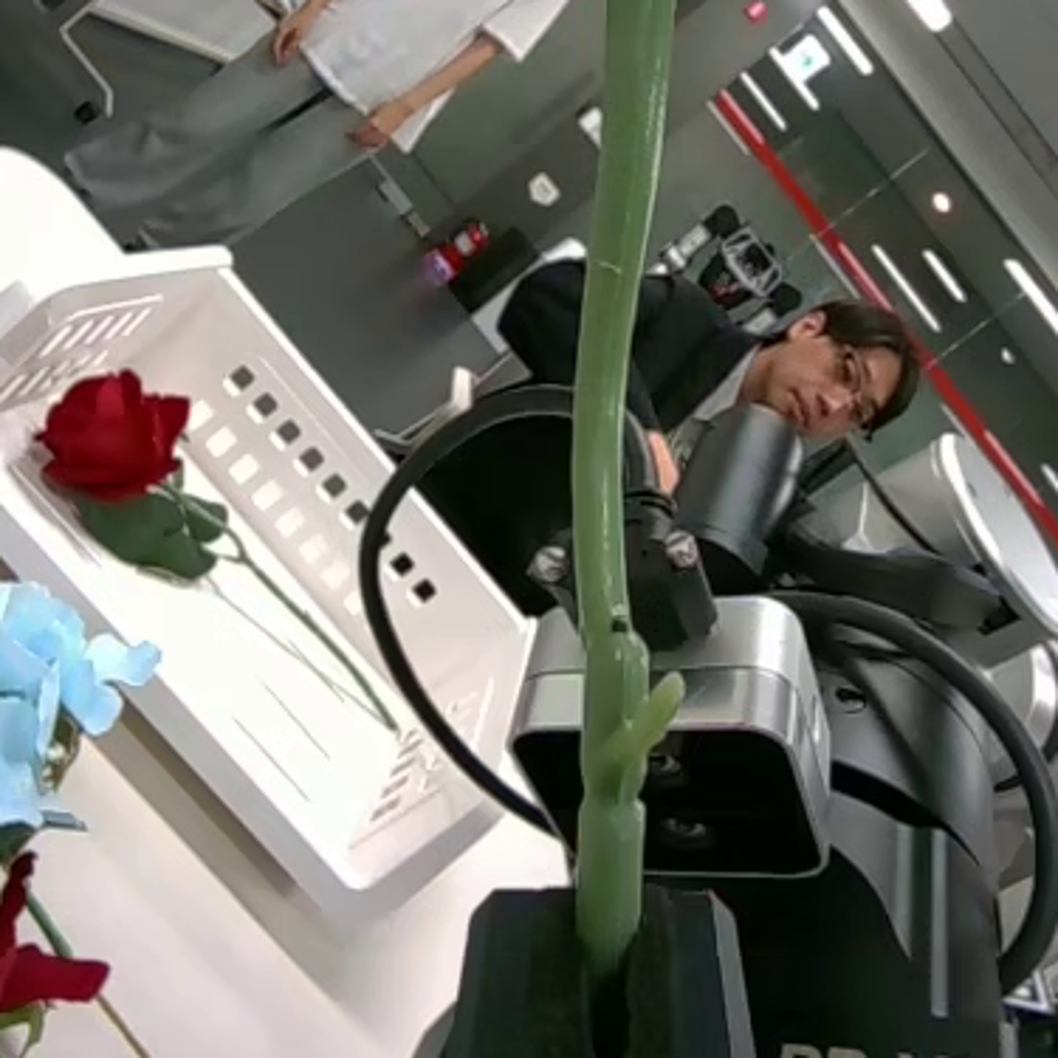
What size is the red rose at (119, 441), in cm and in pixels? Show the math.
Actual size ≈ 7.5 cm
Edge pixels: (54, 408), (175, 469)
Size in pixels = √((175 − 54)² + (469 − 408)²) = 136 px
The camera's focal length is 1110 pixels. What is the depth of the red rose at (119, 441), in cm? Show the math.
Distance = focal length × actual size / size in pixels = 1110 × 7.5 / 136 = 61.2 cm
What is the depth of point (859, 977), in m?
0.179
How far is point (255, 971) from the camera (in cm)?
51.7
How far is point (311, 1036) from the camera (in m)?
0.521
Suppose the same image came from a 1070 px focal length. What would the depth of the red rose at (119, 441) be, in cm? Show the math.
Distance = focal length × actual size / size in pixels = 1070 × 7.5 / 136 = 59.0 cm
